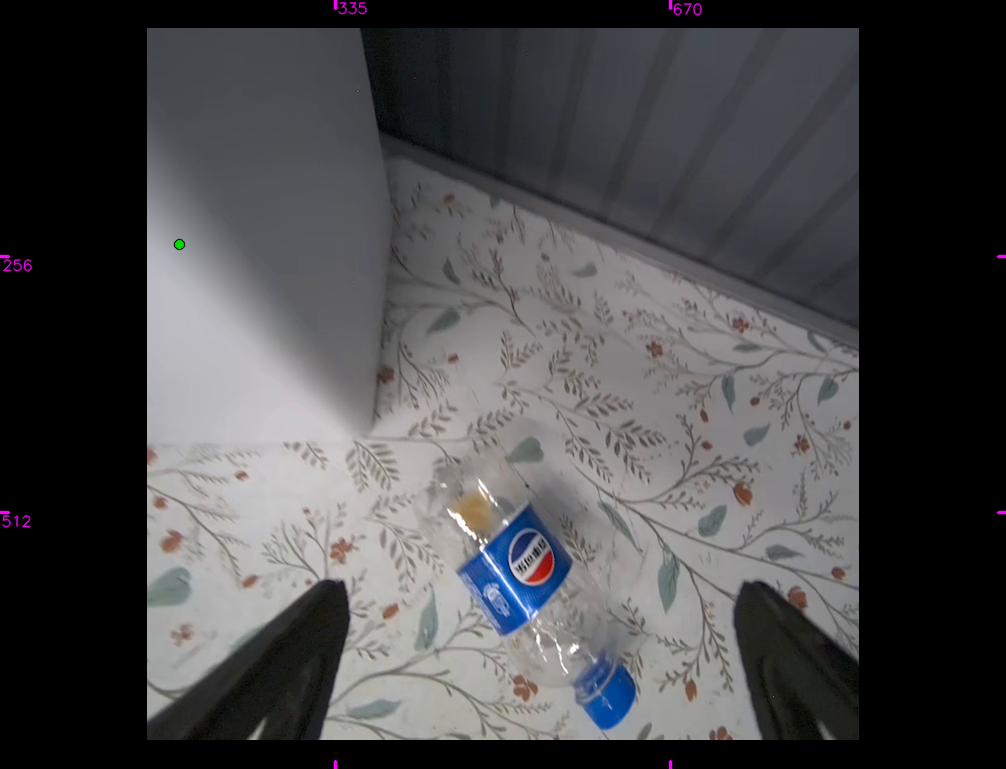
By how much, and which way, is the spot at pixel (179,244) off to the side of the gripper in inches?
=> 3.3 in to the left.
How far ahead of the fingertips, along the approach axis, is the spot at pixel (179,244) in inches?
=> 1.4 in.
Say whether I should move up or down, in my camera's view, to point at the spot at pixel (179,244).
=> Up.
